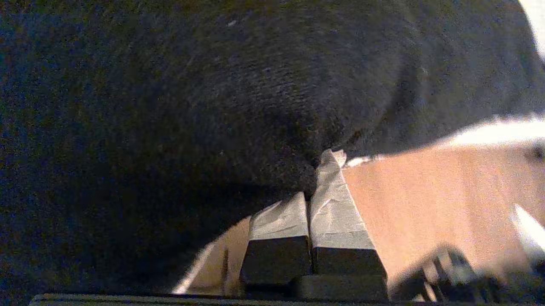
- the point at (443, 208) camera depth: 1.31m
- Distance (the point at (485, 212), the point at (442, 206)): 0.33m
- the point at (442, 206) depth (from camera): 1.31m
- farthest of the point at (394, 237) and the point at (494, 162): the point at (494, 162)
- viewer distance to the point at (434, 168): 1.33m
